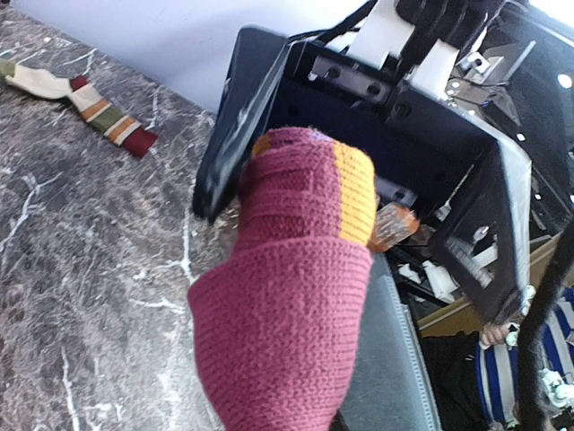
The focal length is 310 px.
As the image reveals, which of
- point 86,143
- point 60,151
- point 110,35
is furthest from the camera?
point 110,35

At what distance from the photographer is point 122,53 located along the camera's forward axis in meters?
0.60

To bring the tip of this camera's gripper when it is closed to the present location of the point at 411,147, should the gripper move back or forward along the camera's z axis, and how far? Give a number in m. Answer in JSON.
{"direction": "forward", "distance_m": 0.042}

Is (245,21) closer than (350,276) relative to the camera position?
No

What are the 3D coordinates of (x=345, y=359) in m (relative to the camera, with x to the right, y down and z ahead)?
(0.015, 0.031, 0.062)

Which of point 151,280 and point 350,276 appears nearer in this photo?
point 350,276

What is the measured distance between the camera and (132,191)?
0.40 metres

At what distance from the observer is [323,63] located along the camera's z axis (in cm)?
12.7

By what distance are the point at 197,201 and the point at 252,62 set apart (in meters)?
0.05

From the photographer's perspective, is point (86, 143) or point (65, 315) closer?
point (65, 315)

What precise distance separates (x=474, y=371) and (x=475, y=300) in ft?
3.23

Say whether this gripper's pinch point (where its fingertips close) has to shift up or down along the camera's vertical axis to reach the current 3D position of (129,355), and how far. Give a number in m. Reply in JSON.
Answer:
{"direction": "down", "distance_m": 0.089}

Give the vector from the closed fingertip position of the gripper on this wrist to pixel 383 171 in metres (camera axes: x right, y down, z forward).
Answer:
(0.049, -0.076, 0.055)

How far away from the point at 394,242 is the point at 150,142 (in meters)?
0.66

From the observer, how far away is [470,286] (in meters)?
0.10

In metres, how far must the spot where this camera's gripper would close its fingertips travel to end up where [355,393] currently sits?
0.45

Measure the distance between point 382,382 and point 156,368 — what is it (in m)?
0.44

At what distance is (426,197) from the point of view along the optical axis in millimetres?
148

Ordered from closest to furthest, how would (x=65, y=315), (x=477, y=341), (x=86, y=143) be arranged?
(x=65, y=315)
(x=86, y=143)
(x=477, y=341)

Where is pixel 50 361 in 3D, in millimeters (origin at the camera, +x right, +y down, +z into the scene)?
(-213, 134, 209)

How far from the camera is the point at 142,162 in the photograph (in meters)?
0.44

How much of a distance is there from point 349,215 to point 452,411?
1.04m

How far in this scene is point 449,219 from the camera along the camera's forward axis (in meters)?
0.13

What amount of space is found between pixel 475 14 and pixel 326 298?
0.405 ft

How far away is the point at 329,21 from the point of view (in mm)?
605

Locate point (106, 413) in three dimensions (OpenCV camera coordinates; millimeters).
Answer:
(-163, 185, 217)

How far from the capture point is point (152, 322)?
31.3 cm
